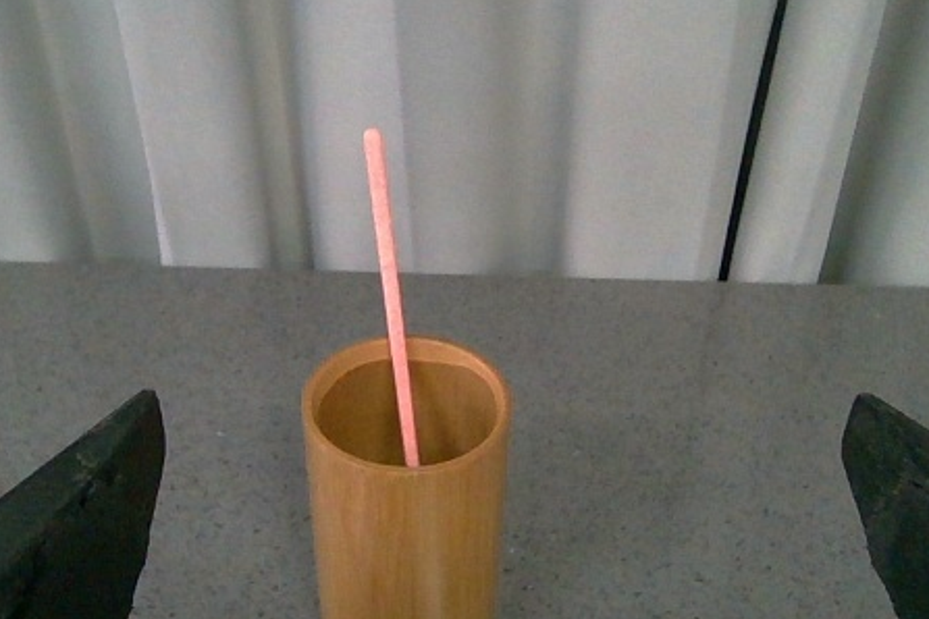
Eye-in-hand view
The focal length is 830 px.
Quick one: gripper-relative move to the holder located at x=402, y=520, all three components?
About 0.6 inches left, 6.8 inches down and 5.2 inches forward.

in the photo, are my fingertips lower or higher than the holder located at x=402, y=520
The fingertips are higher in the photo.

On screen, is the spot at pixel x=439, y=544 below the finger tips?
Yes.

